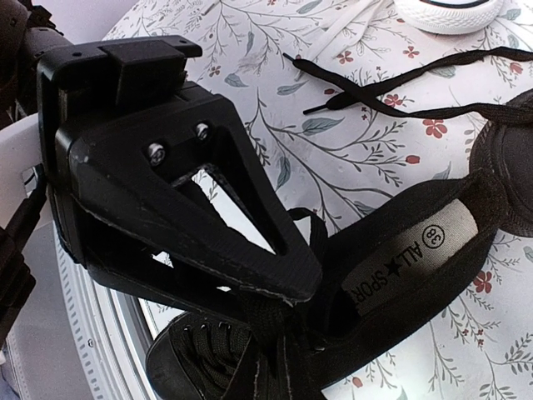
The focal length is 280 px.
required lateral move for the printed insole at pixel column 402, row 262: right
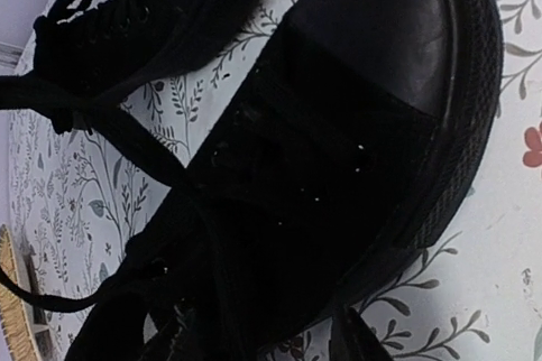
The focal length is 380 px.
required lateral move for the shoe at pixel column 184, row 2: left
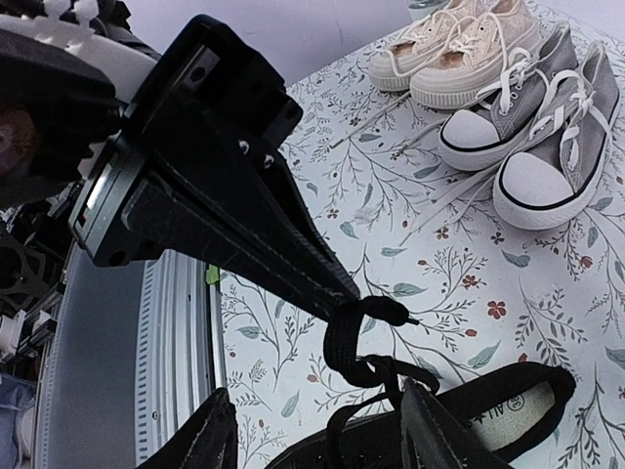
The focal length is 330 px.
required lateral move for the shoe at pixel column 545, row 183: right
